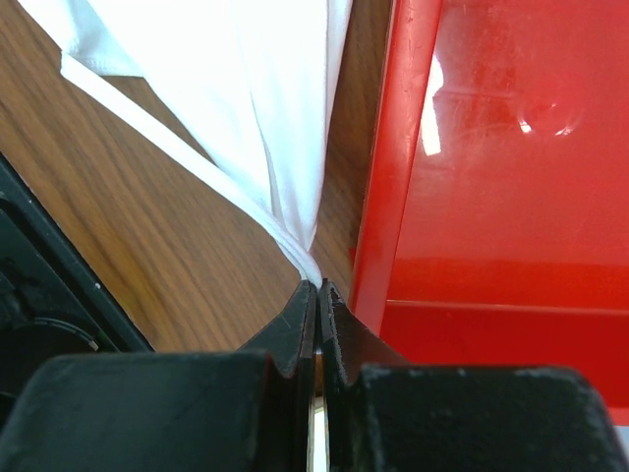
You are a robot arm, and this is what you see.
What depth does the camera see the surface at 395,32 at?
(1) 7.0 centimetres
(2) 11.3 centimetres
2
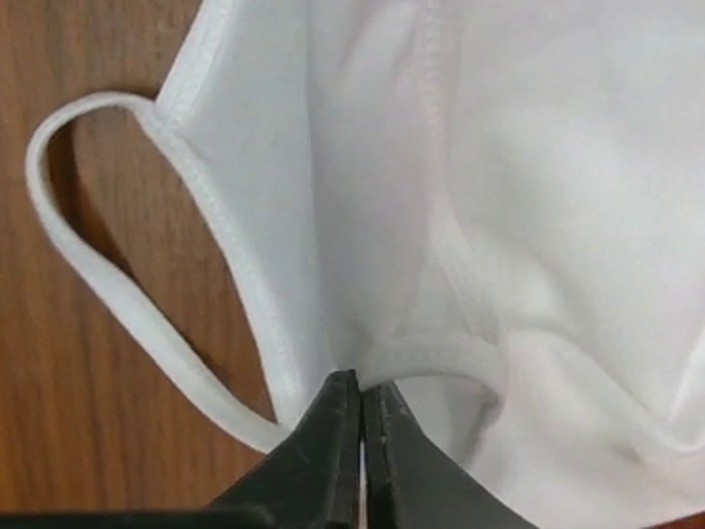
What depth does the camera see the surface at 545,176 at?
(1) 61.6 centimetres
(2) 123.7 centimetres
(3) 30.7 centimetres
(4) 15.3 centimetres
4
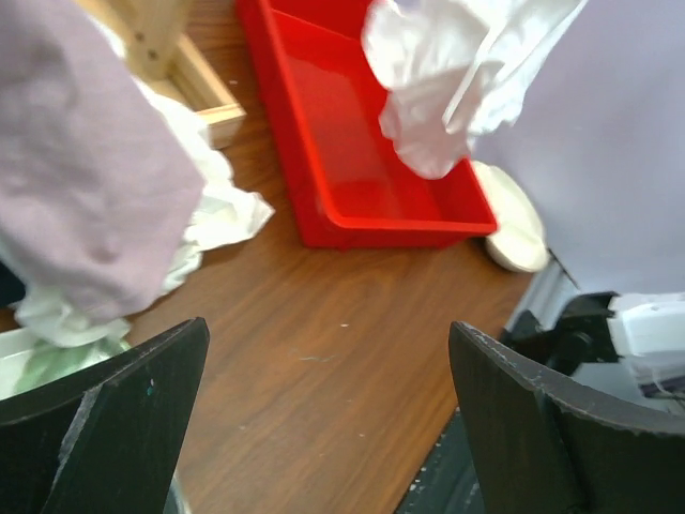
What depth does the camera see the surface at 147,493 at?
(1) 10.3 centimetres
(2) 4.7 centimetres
1
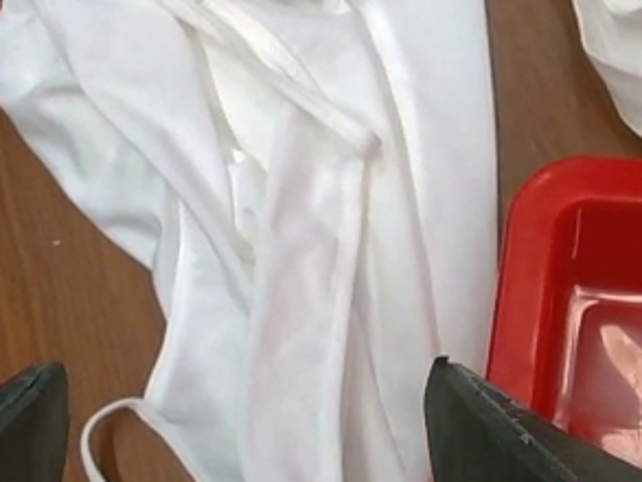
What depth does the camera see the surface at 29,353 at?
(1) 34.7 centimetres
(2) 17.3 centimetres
1
